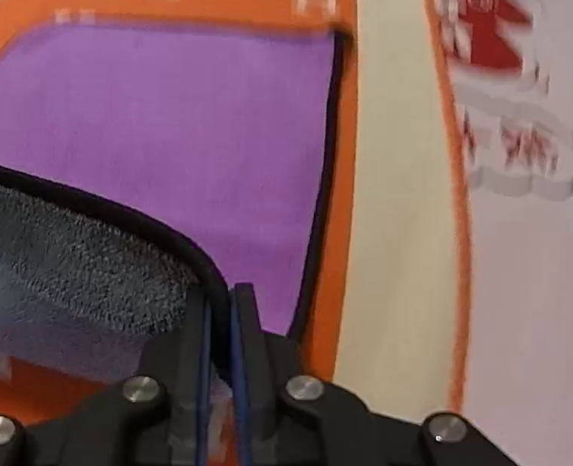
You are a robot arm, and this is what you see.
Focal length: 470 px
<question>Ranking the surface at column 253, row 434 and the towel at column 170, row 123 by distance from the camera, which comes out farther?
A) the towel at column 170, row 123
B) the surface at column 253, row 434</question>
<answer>A</answer>
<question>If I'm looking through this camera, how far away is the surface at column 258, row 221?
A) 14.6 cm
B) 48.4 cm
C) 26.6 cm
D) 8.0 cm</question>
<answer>C</answer>
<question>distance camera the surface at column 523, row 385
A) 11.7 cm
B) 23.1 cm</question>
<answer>B</answer>
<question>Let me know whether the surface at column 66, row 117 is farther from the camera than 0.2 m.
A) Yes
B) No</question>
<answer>A</answer>
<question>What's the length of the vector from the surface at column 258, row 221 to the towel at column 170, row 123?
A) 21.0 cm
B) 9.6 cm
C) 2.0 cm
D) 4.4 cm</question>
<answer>B</answer>
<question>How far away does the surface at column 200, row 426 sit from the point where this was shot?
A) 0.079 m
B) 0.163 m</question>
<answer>A</answer>
